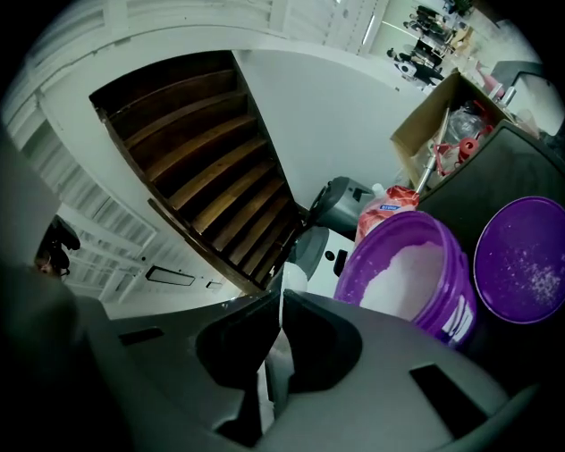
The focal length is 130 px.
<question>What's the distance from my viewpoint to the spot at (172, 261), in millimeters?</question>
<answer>1916 millimeters.</answer>
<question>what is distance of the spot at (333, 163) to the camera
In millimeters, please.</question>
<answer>1197 millimeters.</answer>
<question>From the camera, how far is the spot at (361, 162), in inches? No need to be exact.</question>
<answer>41 inches.</answer>
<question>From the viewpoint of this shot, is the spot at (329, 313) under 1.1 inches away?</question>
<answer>No.</answer>
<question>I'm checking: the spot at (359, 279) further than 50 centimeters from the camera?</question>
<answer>No.</answer>
